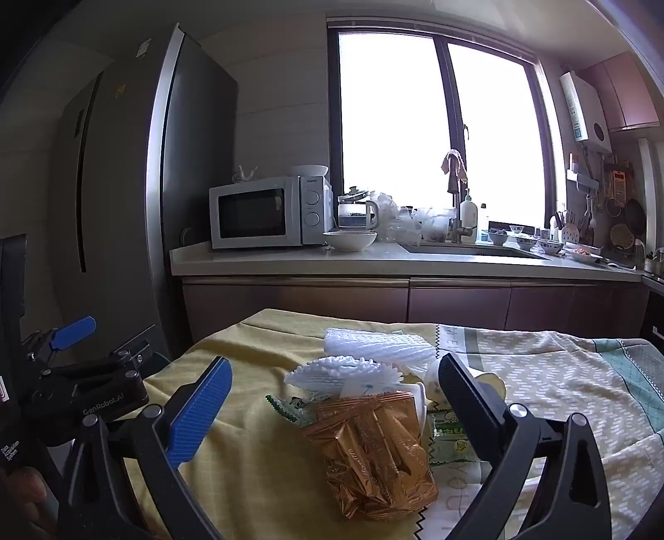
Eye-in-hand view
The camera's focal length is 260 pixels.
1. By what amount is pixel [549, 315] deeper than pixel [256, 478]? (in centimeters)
48.6
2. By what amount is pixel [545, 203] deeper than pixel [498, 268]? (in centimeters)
52.4
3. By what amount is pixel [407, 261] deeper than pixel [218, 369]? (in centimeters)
57.2
